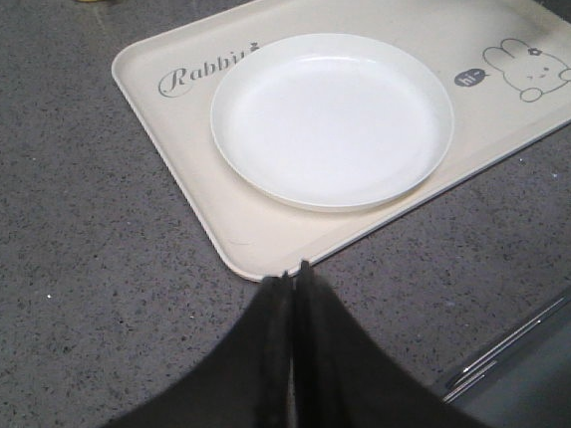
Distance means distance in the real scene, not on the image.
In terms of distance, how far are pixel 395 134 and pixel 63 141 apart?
258mm

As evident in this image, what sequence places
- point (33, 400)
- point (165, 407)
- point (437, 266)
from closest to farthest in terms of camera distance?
point (165, 407) < point (33, 400) < point (437, 266)

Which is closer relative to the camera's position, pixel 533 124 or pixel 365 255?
pixel 365 255

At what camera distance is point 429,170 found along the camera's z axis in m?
0.339

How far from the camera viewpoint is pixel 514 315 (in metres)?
0.296

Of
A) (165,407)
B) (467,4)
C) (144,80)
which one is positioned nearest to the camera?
(165,407)

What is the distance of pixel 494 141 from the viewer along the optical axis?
1.217ft

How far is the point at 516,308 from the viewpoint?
0.298 m

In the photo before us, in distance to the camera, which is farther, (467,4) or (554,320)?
(467,4)

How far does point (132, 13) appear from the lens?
47.9cm

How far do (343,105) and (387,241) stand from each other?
0.127m

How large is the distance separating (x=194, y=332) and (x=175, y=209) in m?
0.093

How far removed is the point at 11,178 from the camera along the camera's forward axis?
36.7cm

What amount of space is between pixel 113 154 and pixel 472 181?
270mm

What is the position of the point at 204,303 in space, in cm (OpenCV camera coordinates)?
(-5.0, 5.5, 30.7)

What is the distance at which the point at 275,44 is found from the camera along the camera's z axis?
16.29 inches

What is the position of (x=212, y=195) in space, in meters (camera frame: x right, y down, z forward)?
(-0.052, -0.013, 0.351)

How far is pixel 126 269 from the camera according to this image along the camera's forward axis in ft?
1.056

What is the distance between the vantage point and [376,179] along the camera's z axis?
350mm

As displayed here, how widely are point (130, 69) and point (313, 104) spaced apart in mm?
165

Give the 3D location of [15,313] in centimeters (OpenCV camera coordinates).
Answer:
(-16.5, 6.0, 30.7)

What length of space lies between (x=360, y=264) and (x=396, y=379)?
245 mm

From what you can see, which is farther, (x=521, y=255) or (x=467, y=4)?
(x=467, y=4)
